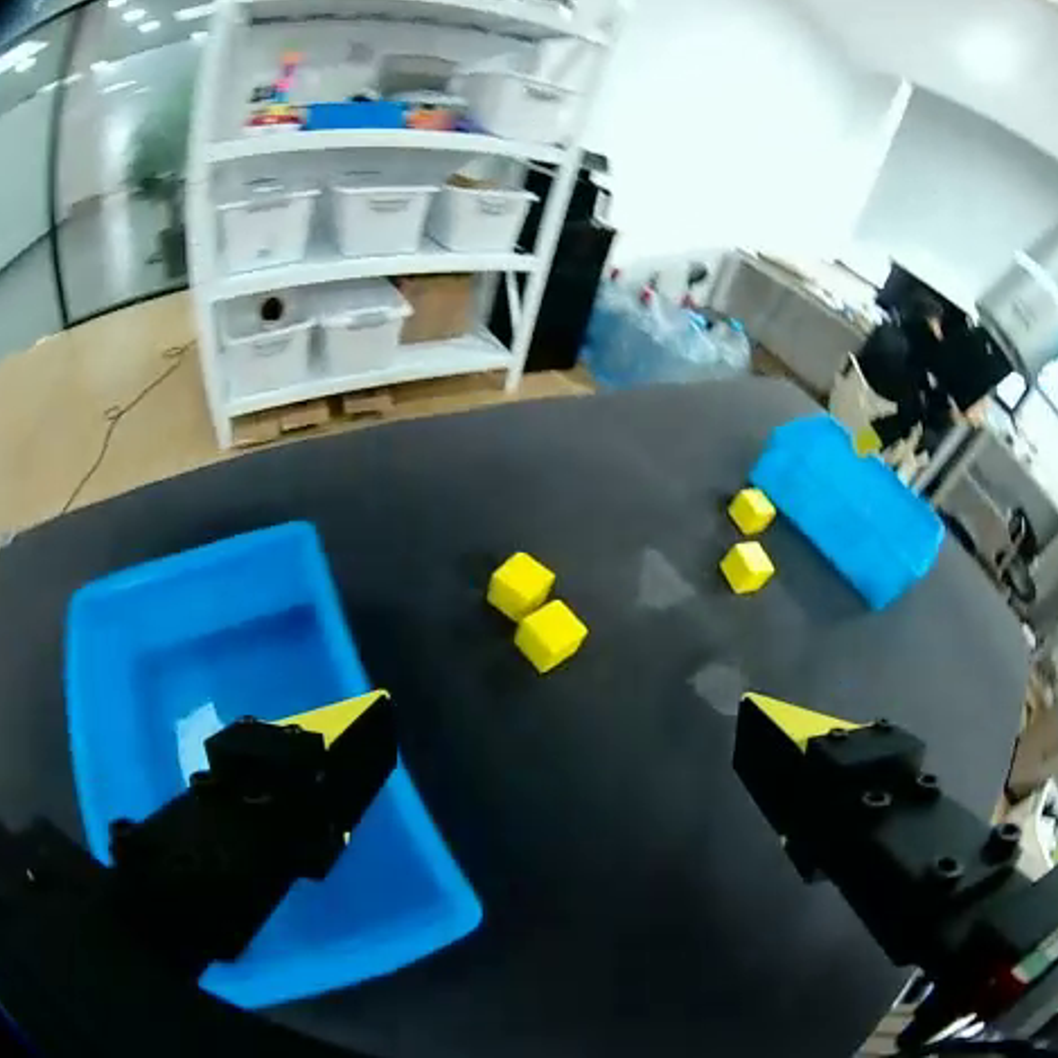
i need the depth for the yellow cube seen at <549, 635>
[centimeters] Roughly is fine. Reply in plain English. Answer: The range from the camera to the yellow cube seen at <549, 635> is 29 cm.
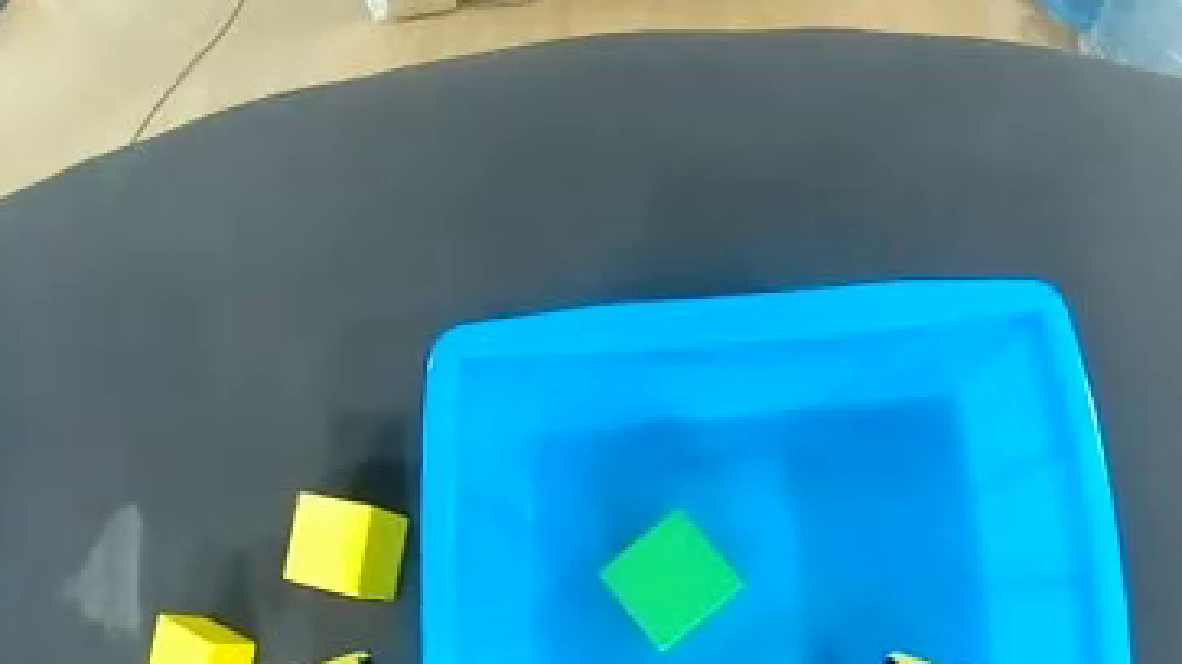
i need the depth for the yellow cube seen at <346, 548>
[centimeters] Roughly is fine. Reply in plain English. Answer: The range from the camera to the yellow cube seen at <346, 548> is 20 cm.
